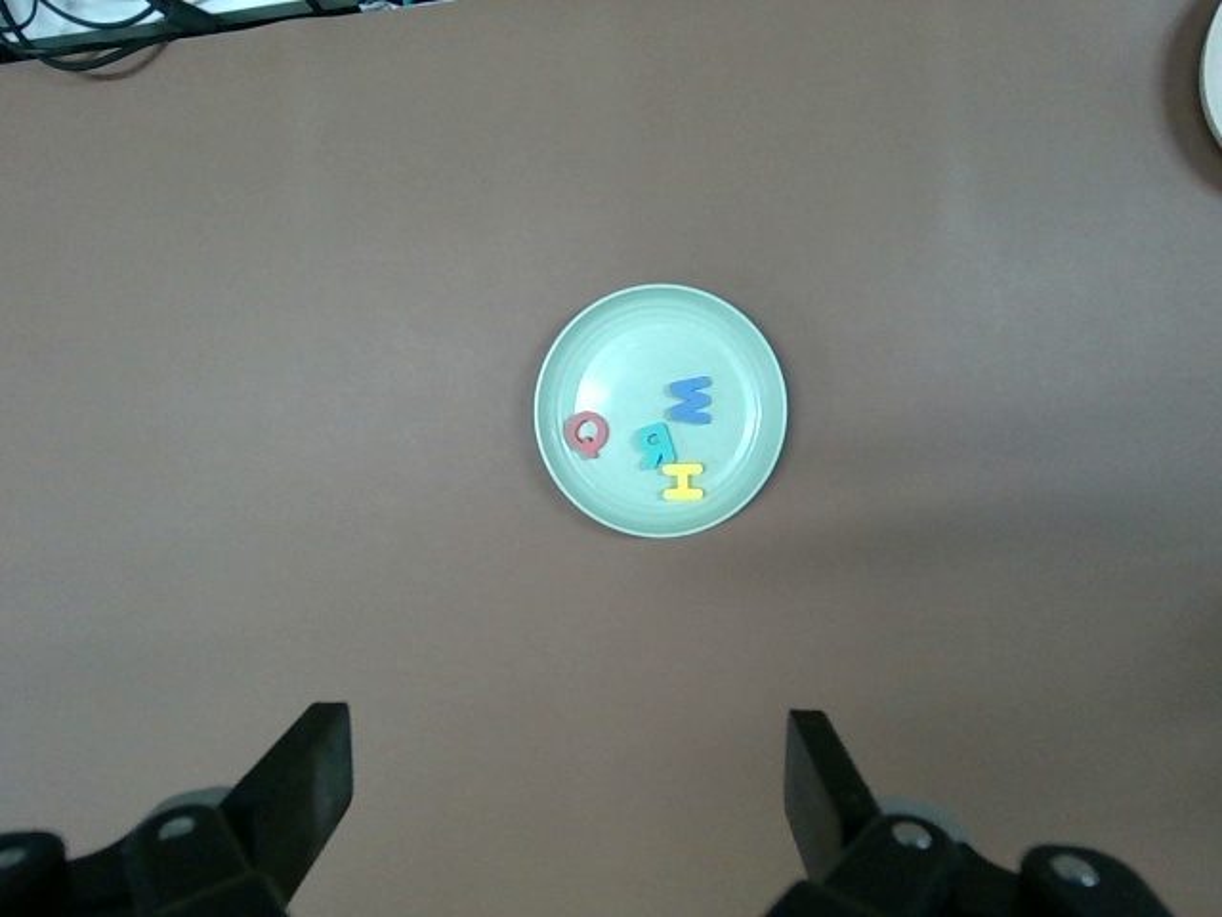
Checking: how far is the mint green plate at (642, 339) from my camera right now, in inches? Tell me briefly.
It's 23.6 inches away.
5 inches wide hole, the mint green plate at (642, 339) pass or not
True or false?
false
